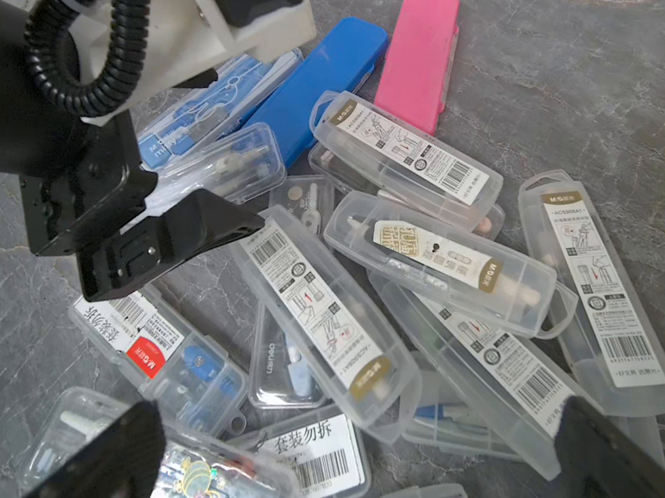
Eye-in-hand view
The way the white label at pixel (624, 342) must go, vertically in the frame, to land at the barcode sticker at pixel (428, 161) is up.
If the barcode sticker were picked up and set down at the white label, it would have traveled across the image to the right.
